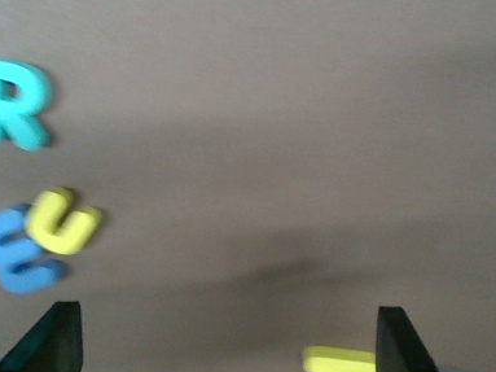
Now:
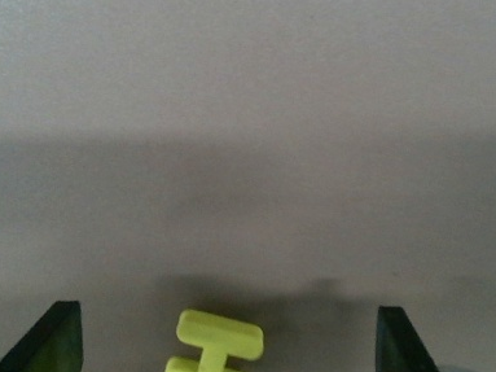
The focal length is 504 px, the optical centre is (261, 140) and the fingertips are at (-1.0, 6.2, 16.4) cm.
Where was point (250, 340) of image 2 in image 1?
[368, 366]
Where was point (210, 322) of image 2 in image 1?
[331, 354]
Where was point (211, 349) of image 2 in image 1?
out of view
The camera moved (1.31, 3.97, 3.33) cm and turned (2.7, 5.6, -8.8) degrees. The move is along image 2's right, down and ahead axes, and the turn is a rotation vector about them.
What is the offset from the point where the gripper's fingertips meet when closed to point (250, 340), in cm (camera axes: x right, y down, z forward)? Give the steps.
In image 1: (368, 366)
Lens distortion: small
Corrected for the turn = (368, 366) rotated by (-2.7, -5.6, 8.8) degrees = (282, 402)
Disparity in y = 402 − 340 = 62 px
Pixels from centre = 402 − 140 = 262 px
Depth = (focal length × move down − pixels from centre × move ahead) ÷ disparity = (504 × 3.97 − 262 × 3.33) ÷ 62 = (2000.88 − 872.46) ÷ 62 = 1128.42 ÷ 62 = 18.2 cm
Right of the camera = (x − centre x) × depth ÷ focal length = (250 − 261) × 18.2 ÷ 504 = -0.4 cm
Down from the camera = (y − centre y) × depth ÷ focal length = (340 − 140) × 18.2 ÷ 504 = 7.2 cm
Offset = (right, down, depth) − fingertips = (-0.4, 7.2, 18.2) − (-1.0, 6.2, 16.4) = (0.6, 1.0, 1.8) cm
Between the fingers? no
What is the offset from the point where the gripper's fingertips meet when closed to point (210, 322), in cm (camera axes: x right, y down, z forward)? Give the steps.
In image 1: (331, 354)
Lens distortion: small
Corrected for the turn = (331, 354) rotated by (-2.7, -5.6, 8.8) degrees = (247, 386)
Disparity in y = 386 − 322 = 64 px
Pixels from centre = 386 − 140 = 246 px
Depth = (focal length × move down − pixels from centre × move ahead) ÷ disparity = (504 × 3.97 − 246 × 3.33) ÷ 64 = (2000.88 − 819.18) ÷ 64 = 1181.7 ÷ 64 = 18.5 cm
Right of the camera = (x − centre x) × depth ÷ focal length = (210 − 261) × 18.5 ÷ 504 = -1.9 cm
Down from the camera = (y − centre y) × depth ÷ focal length = (322 − 140) × 18.5 ÷ 504 = 6.7 cm
Offset = (right, down, depth) − fingertips = (-1.9, 6.7, 18.5) − (-1.0, 6.2, 16.4) = (-0.9, 0.5, 2.1) cm
Between the fingers? no
